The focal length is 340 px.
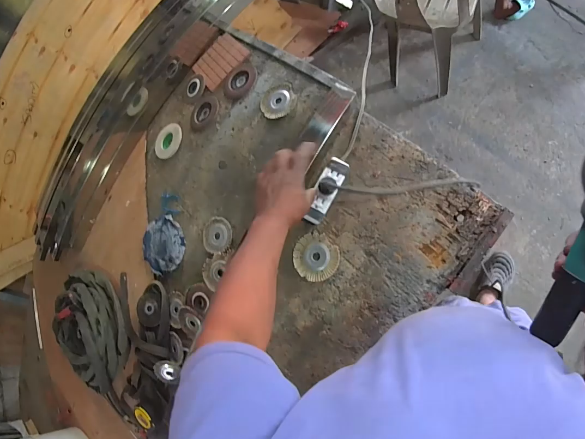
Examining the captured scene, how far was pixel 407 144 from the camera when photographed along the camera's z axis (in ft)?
1.975

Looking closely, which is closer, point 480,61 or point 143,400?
point 143,400

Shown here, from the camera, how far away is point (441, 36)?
1005mm

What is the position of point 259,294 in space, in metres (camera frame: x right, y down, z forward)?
(-0.043, 0.092, 0.414)

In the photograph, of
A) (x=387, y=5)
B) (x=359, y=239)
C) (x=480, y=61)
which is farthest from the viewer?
(x=480, y=61)

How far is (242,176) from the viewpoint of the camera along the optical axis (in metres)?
0.743

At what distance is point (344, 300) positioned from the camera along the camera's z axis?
615mm

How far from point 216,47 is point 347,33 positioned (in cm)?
99.8

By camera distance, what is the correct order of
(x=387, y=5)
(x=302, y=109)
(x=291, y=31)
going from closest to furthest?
(x=302, y=109), (x=387, y=5), (x=291, y=31)

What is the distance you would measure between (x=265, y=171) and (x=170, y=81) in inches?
22.25

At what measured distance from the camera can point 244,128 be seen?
76.3 centimetres

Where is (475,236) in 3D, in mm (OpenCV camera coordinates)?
(326, 30, 539)

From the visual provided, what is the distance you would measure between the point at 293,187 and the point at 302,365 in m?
0.348

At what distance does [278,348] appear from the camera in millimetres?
654

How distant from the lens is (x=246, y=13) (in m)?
1.367

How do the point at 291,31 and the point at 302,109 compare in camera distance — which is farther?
the point at 291,31

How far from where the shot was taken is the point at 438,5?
3.373 feet

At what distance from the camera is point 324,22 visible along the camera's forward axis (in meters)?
1.544

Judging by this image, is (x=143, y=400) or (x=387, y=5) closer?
(x=143, y=400)

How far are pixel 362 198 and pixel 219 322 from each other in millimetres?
376

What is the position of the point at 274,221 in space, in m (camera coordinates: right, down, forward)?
(-0.026, 0.002, 0.491)

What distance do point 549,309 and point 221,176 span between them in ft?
2.266

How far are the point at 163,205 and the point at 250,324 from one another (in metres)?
0.560
